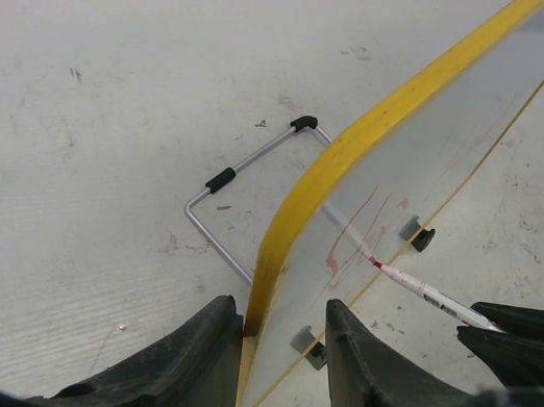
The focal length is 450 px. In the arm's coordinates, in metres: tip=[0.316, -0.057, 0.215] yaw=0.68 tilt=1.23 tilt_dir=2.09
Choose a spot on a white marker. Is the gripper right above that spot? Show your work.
White marker: pixel (437, 299)
Going straight down, the gripper lands at: (173, 357)
Gap right in the image: about 0.142 m
Gap up in the image: about 0.033 m
Image right, in the arm's axes = (cos(yaw), sin(yaw)) = (cos(0.68), sin(0.68)) = (0.778, 0.629)
Image up, in the arm's axes = (-sin(yaw), cos(yaw)) = (-0.629, 0.778)
Move = gap right * image right + gap up * image up = 0.142 * (0.778, 0.629) + 0.033 * (-0.629, 0.778) = (0.090, 0.115) m
New position = tip + move = (0.316, -0.057) + (0.090, 0.115) = (0.406, 0.058) m
Distance to move = sqrt(0.090^2 + 0.115^2) = 0.146 m
Lined up (within 0.02 m)? 0.146 >= 0.02, so no
